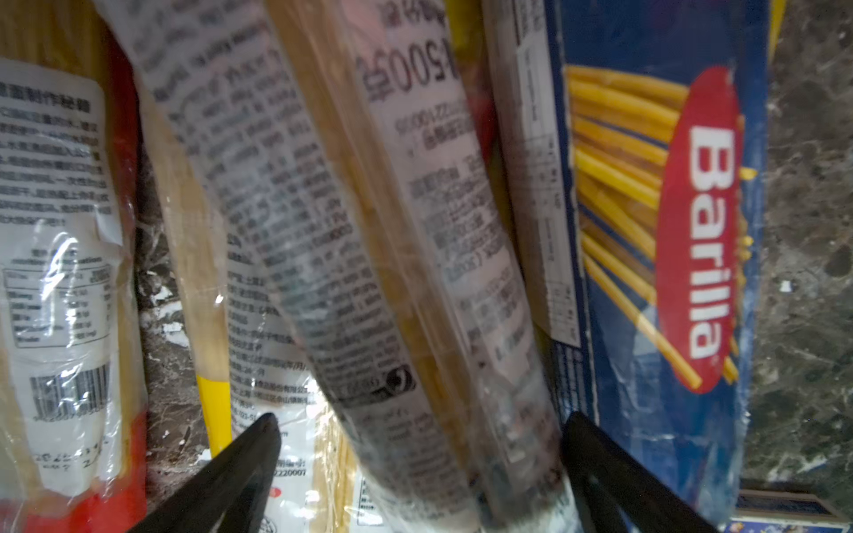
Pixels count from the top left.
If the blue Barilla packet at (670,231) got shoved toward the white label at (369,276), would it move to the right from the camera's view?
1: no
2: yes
1
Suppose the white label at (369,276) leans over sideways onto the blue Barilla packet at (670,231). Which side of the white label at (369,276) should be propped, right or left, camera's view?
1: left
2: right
2
